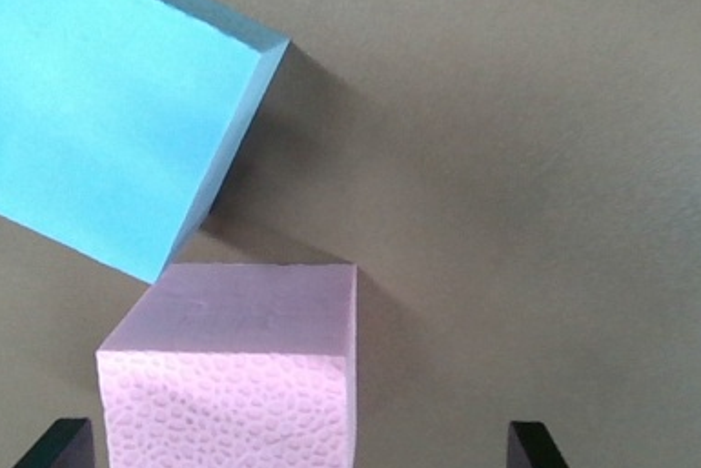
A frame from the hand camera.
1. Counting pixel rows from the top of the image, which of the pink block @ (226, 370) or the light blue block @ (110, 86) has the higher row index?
The pink block
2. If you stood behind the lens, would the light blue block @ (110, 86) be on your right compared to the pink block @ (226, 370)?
No
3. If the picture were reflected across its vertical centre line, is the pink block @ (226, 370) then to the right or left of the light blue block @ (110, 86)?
Left
